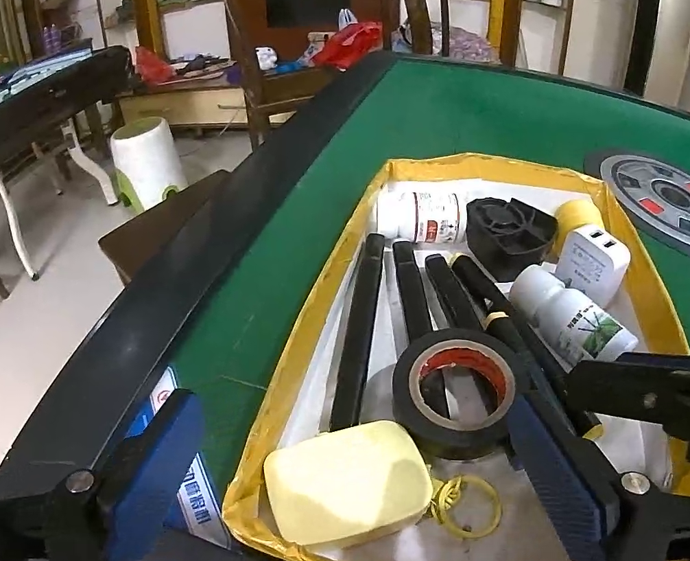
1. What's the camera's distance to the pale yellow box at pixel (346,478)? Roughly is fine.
6 in
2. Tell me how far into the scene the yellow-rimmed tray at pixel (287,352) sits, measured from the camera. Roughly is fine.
7 in
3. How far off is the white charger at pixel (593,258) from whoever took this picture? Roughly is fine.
8 in
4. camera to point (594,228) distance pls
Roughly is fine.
9 in
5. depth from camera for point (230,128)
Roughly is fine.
87 in
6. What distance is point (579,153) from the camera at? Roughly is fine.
16 in
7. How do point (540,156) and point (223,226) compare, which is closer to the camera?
Point (223,226)
